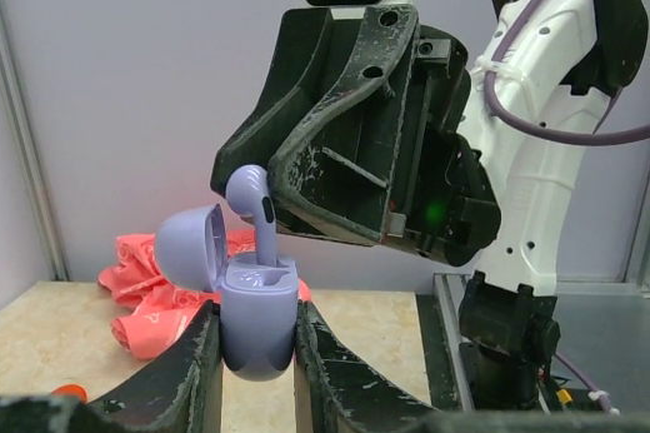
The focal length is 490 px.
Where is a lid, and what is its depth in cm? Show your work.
Position in the image: (191, 255)
Edges: (191, 209), (191, 289)
Span in pixels = 289 − 209 = 80 px
True span ≈ 2.1 cm
Distance = focal length × true span ÷ span in pixels = 490 × 2.1 ÷ 80 = 12.9 cm
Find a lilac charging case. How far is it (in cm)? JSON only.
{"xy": [258, 293], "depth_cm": 11.8}
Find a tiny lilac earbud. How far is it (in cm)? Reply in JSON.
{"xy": [246, 187], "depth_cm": 14.0}
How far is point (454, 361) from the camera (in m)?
0.622
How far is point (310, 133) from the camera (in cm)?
15.5
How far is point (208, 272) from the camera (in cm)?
12.2
